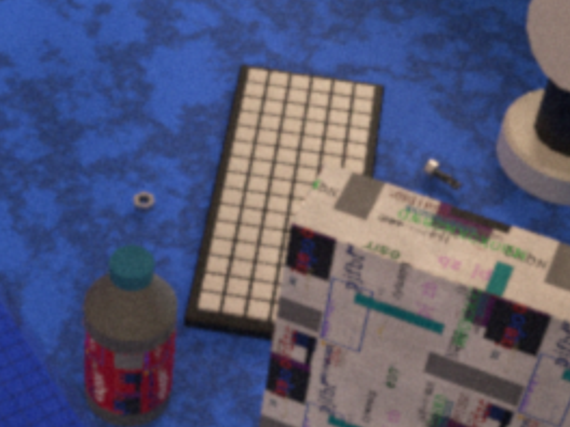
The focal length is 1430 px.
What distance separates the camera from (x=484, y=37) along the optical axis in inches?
54.22

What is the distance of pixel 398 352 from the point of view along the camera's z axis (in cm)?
85.8

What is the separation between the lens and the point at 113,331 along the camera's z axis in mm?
960

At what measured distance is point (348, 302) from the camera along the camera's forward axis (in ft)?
2.773

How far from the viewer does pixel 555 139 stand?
3.997ft

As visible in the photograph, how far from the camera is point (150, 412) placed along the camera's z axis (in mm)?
1031

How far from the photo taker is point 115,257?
0.952 metres

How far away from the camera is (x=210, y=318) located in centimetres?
109.5

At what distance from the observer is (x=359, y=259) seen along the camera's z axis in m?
0.817
